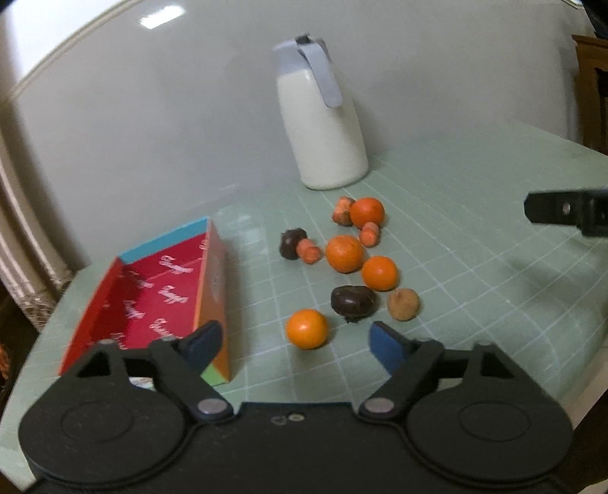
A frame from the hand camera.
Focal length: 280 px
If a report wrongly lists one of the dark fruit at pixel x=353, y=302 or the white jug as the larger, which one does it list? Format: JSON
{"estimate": "the dark fruit"}

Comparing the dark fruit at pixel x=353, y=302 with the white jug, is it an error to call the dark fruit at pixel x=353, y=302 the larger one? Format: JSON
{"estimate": "yes"}

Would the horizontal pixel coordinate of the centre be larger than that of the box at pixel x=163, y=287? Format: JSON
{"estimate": "yes"}

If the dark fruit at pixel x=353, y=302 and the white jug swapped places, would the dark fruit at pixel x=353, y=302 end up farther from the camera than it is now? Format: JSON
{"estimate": "yes"}

